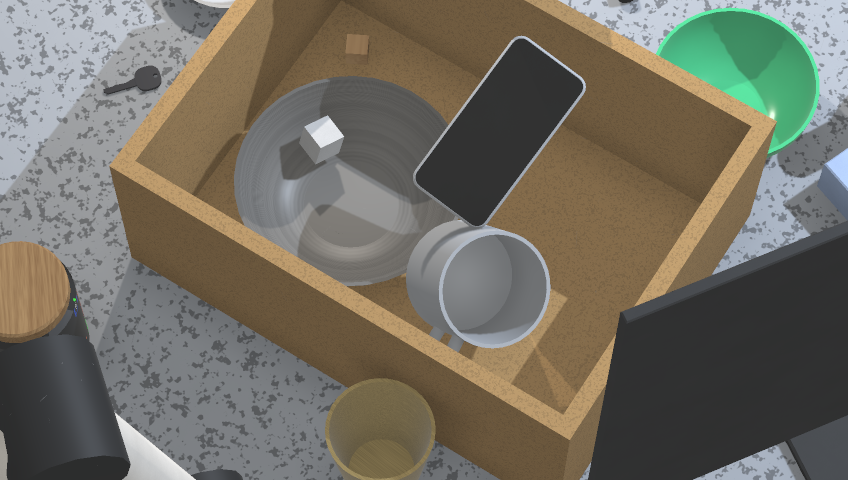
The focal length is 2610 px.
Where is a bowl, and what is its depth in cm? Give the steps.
Pixel: (347, 191)
Opposite edges: (259, 118), (439, 224)
Apparent size = √((439 - 259)² + (224 - 118)²) = 209 px
Actual size ≈ 16.7 cm
Depth = focal length · actual size / apparent size = 2610 · 16.7 / 209 = 208.6 cm
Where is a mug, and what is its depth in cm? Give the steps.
Pixel: (477, 285)
Opposite edges: (407, 290), (549, 277)
Apparent size = √((549 - 407)² + (290 - 277)²) = 143 px
Actual size ≈ 11.2 cm
Depth = focal length · actual size / apparent size = 2610 · 11.2 / 143 = 204.4 cm
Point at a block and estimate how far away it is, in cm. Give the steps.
Pixel: (321, 139)
Opposite edges: (310, 124), (333, 155)
Apparent size = √((333 - 310)² + (155 - 124)²) = 39 px
Actual size ≈ 3.2 cm
Depth = focal length · actual size / apparent size = 2610 · 3.2 / 39 = 214.2 cm
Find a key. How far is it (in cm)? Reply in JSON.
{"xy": [139, 81], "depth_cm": 215.4}
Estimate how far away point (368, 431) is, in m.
2.01
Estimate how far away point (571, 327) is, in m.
2.07
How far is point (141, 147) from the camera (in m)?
1.94
